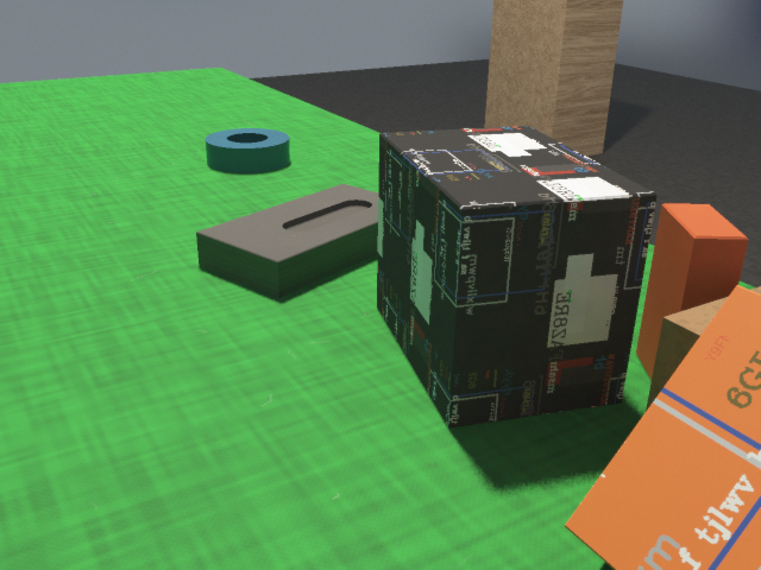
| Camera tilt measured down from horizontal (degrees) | 25 |
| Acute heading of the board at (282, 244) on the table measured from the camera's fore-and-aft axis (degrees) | 39 |
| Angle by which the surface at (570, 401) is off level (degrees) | 90 |
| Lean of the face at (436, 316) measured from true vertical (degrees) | 0 |
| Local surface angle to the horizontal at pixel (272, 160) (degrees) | 90 |
